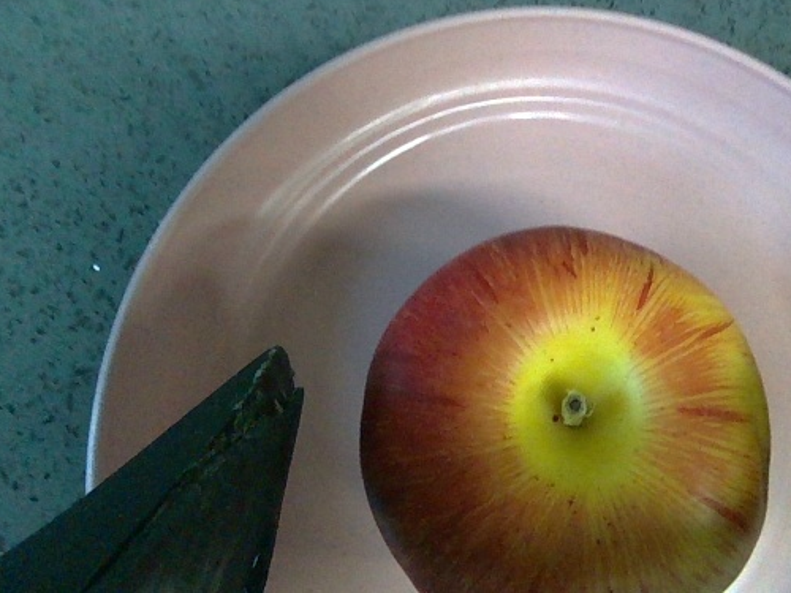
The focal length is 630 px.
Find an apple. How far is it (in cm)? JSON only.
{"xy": [565, 415], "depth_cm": 9.3}
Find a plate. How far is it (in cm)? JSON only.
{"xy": [464, 130], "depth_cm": 18.1}
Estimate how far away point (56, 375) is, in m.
0.167
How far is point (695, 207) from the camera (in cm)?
17.8
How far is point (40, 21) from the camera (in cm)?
20.7
